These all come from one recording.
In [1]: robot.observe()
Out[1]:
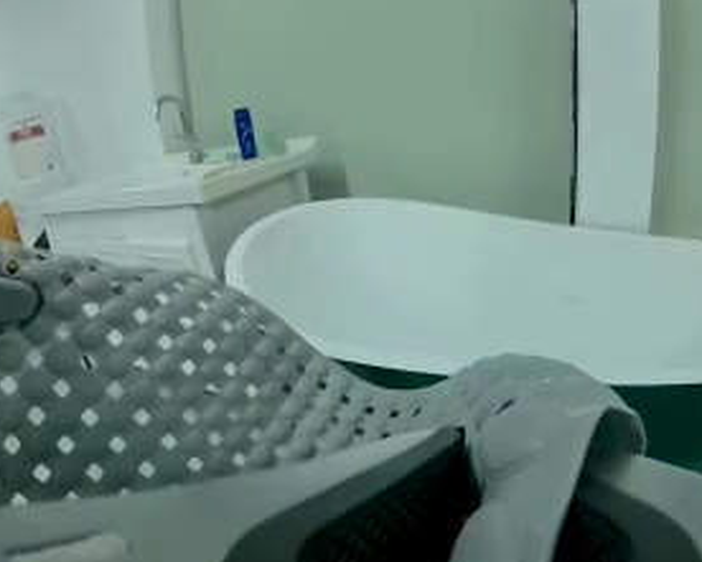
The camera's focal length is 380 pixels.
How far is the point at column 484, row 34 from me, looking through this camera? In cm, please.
I'd estimate 89.7 centimeters.
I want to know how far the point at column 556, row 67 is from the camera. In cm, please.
84.0 centimeters or so.
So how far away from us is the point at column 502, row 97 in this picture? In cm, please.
The camera is 95.1 centimeters from the point at column 502, row 97.
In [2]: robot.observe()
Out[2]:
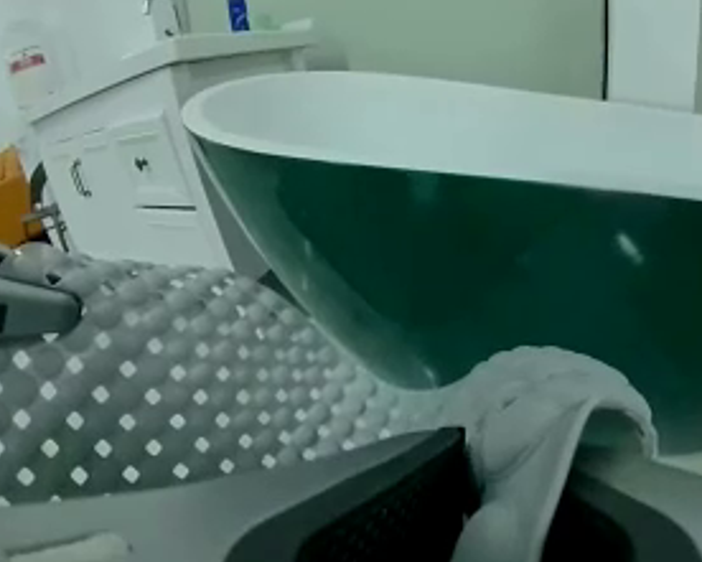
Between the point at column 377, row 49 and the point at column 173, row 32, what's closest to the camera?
The point at column 377, row 49, I think.
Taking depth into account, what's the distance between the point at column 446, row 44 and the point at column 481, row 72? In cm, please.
Straight line: 13.4 centimeters.
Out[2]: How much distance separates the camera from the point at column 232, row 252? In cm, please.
Roughly 92.2 centimeters.
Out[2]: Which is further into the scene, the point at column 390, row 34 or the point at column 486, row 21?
It's the point at column 390, row 34.
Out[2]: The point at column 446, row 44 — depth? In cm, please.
About 96.0 centimeters.
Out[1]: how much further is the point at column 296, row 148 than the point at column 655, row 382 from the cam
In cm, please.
Something like 77.4 centimeters.
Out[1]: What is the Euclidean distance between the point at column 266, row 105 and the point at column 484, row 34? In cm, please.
The distance is about 80.2 centimeters.
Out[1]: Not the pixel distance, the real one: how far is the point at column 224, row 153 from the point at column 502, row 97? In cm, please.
Just about 90.2 centimeters.
